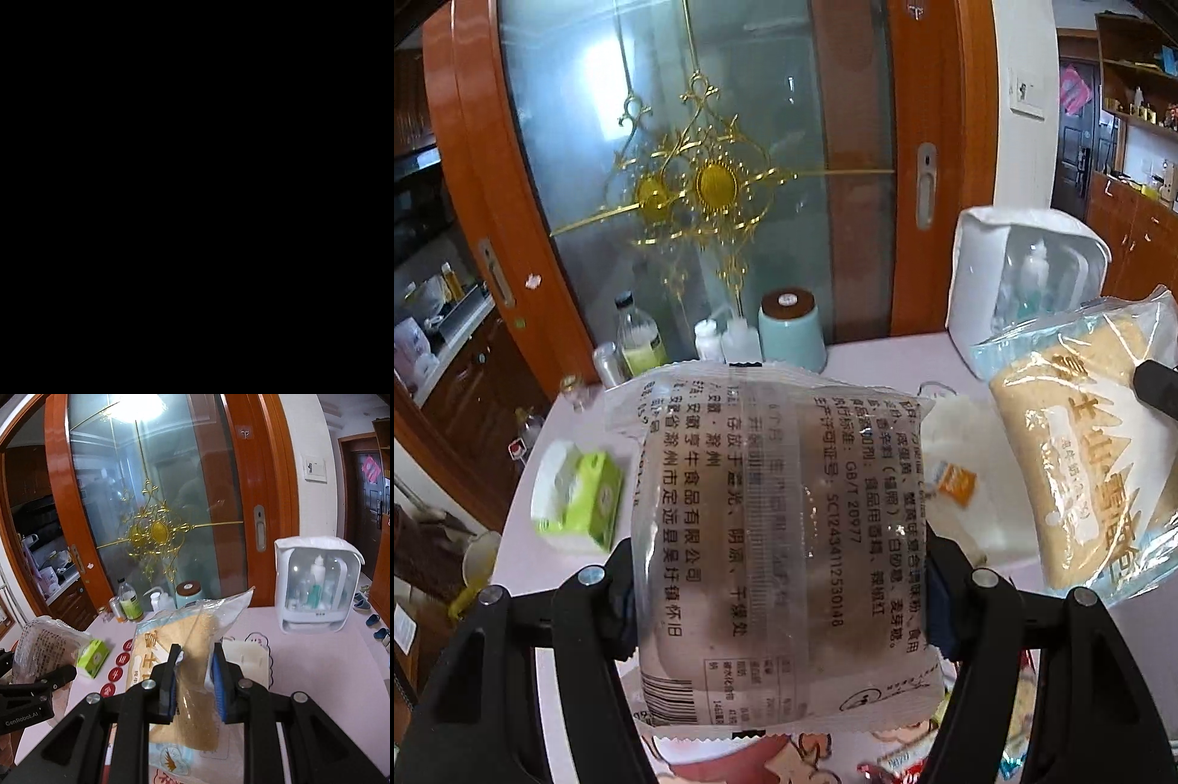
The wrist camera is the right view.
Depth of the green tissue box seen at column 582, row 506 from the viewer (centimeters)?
41.2 centimeters.
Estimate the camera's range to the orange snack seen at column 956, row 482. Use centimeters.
44.4 centimeters.
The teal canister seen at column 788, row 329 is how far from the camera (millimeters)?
572 millimeters.
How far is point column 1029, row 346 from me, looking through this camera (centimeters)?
14.6 centimeters.
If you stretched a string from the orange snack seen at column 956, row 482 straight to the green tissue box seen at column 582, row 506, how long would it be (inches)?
19.3 inches.
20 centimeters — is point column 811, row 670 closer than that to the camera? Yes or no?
Yes.
